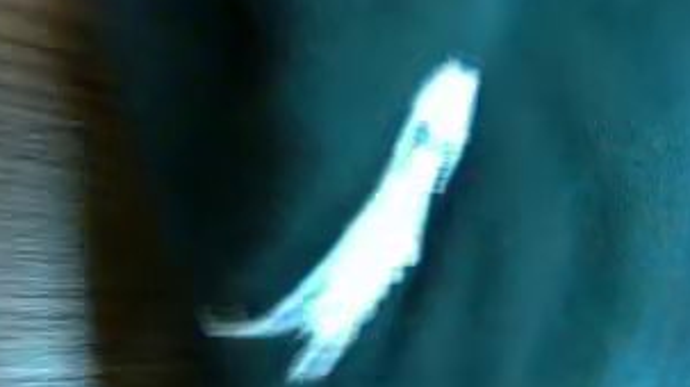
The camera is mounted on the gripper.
> Can you estimate how far the spot at column 146, row 121 is from the white logo at column 370, row 251?
(A) 3.1 centimetres
(B) 1.4 centimetres
A
> Can you estimate how far the spot at column 395, row 169 is from the spot at column 217, row 80?
(A) 5.3 centimetres
(B) 25.1 centimetres
(C) 2.4 centimetres
(D) 11.5 centimetres
C
> Can you estimate how far the spot at column 244, row 358 is from the spot at column 87, row 246?
(A) 0.3 centimetres
(B) 2.4 centimetres
(C) 0.5 centimetres
(D) 1.1 centimetres
B
> Can you estimate how far the spot at column 431, row 331 is from the spot at column 244, row 114?
(A) 4.4 centimetres
(B) 2.9 centimetres
A
> Estimate the camera's range to the spot at column 146, row 121.
(A) 17.1 centimetres
(B) 7.9 centimetres
(C) 36.6 centimetres
B
> What's the camera's distance to the white logo at column 370, row 251?
(A) 9.4 centimetres
(B) 15.1 centimetres
A
